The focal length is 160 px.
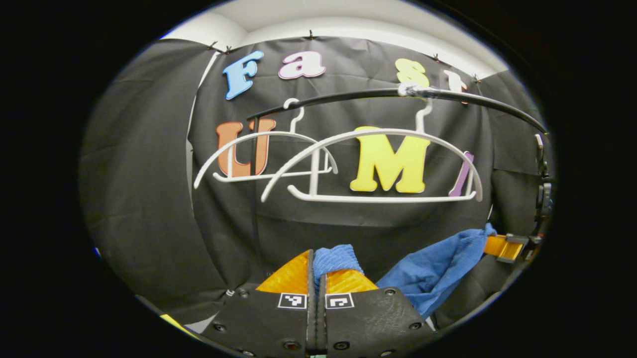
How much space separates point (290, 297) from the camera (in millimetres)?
59

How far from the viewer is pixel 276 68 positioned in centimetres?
56.5

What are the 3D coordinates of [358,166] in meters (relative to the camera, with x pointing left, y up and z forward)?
(-0.158, 0.068, 0.603)

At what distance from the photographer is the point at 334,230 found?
1.946 feet

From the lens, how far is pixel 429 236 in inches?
22.85

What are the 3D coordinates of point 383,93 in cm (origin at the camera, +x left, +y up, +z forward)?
(-9.6, 14.8, 18.6)

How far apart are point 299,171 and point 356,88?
1.549ft

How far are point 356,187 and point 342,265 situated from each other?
522 mm

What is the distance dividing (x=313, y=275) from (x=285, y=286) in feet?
0.079

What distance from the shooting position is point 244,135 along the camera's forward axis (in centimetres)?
62.7

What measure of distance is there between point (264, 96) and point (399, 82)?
623mm

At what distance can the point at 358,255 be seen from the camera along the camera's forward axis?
590 millimetres

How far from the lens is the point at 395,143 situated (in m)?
0.558

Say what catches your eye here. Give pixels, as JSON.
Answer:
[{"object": "hangers", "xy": [378, 164]}]

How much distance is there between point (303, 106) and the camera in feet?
0.960
